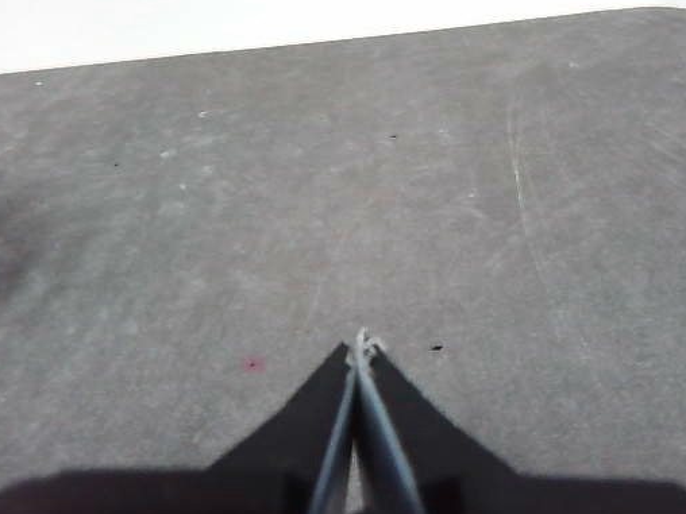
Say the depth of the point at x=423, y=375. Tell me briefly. Seen from the camera, the point at x=423, y=375 lies at a depth of 11.1 inches.
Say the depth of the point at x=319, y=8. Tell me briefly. Seen from the camera, the point at x=319, y=8 lies at a depth of 27.1 inches.
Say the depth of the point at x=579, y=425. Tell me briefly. Seen from the camera, the point at x=579, y=425 lies at a depth of 9.9 inches.
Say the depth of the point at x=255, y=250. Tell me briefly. Seen from the camera, the point at x=255, y=250 lies at a depth of 15.0 inches.
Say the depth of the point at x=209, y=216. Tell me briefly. Seen from the camera, the point at x=209, y=216 lies at a depth of 16.5 inches.
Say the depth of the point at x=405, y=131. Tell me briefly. Seen from the camera, the point at x=405, y=131 lies at a depth of 19.5 inches.
